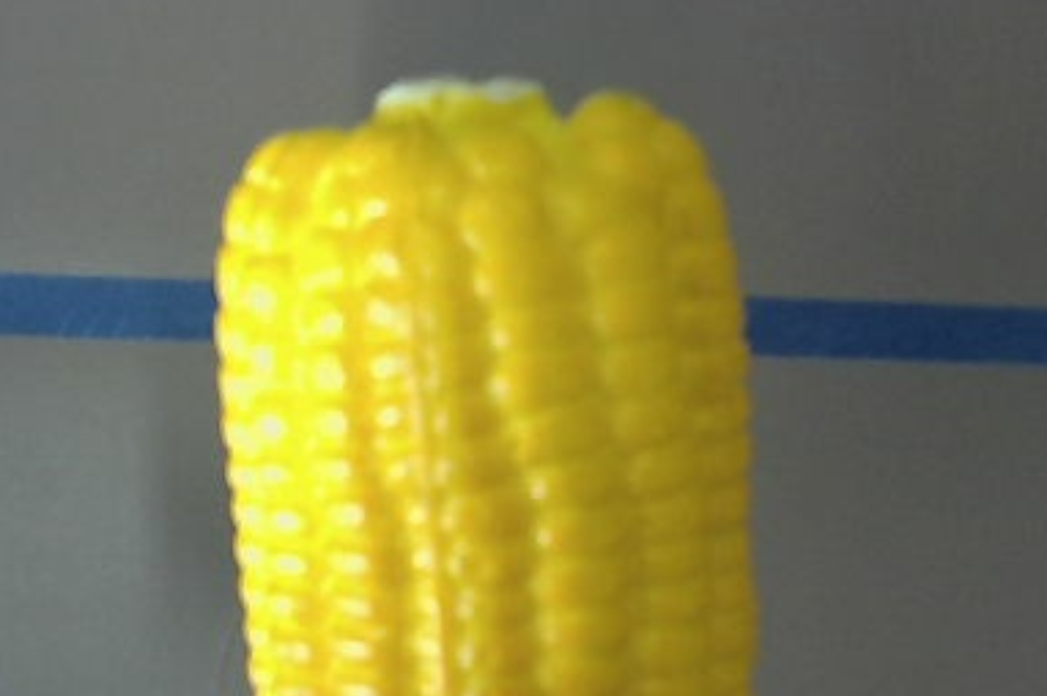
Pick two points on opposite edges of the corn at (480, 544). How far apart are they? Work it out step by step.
Actual span ≈ 4.7 cm
Opposite edges: (238, 552), (747, 537)
Span in the image = √((747 - 238)² + (552 - 537)²) = 509 px
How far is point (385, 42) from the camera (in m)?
0.20
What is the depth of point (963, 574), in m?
0.21
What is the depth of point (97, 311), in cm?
19.6
